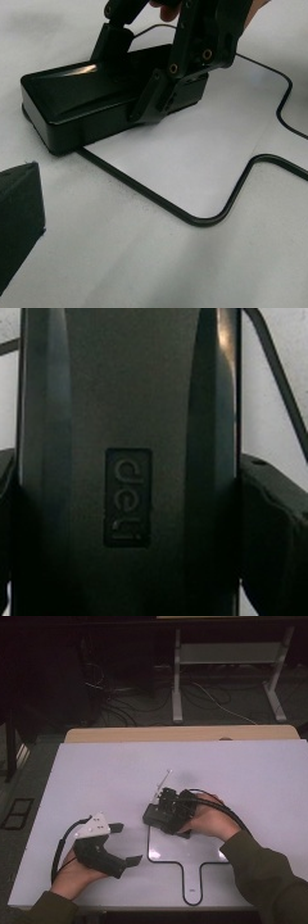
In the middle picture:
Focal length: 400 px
[request] Is the point at column 275, row 380 located more distant from the camera compared to the case near column 130, row 412? Write 1 for yes and 0 for no.
[reply] 1
[request] Camera-to-point at column 128, row 598 range?
[reply] Estimated at 76mm.
[request] In this image, is the point at column 117, row 571 over 30mm away from the camera? Write 1 for yes and 0 for no.
[reply] 1
[request] how far between the case near column 130, row 412 and the point at column 117, row 571
[reply] About 30mm apart.
[request] Compute the depth of the point at column 32, row 513 in camera coordinates.
[reply] It's 74mm away.
[request] Taking depth into account, what's the distance between the point at column 128, row 598 and the point at column 257, row 571?
[reply] 23mm or so.
[request] how far is it the point at column 6, row 375 to the point at column 32, row 513
[reply] Looks like 53mm.
[request] At what distance from the camera does the point at column 257, row 571 appear?
[reply] It's 76mm away.
